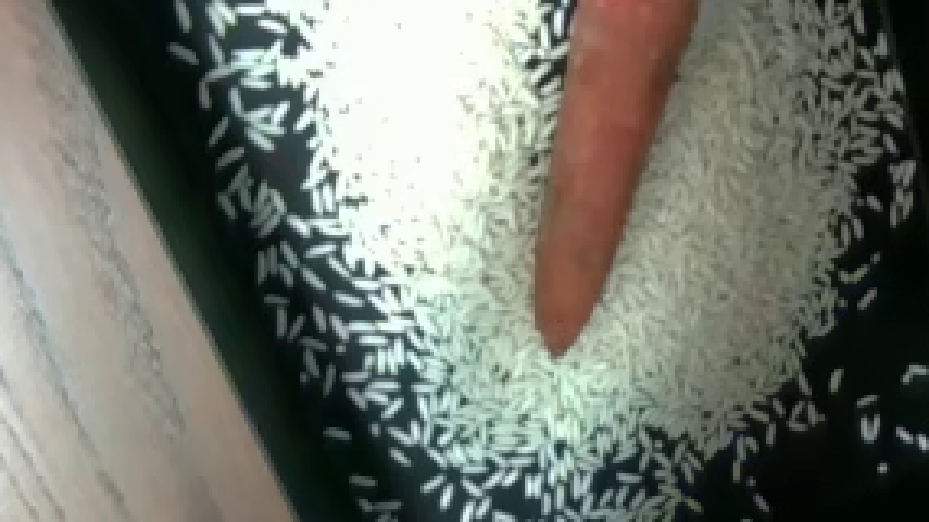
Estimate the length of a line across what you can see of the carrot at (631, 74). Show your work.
Physical size ≈ 2.3 cm
Edges: (571, 64), (674, 81)
Apparent size = √((674 − 571)² + (81 − 64)²) = 104 px
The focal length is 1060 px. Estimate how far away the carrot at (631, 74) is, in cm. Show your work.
Depth = focal length × physical size / apparent size = 1060 × 2.3 / 104 = 23.4 cm
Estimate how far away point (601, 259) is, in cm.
24.5
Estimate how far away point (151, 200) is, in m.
0.219
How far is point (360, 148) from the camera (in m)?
0.234
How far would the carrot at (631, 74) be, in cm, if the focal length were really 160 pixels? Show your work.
Depth = focal length × physical size / apparent size = 160 × 2.3 / 104 = 3.5 cm
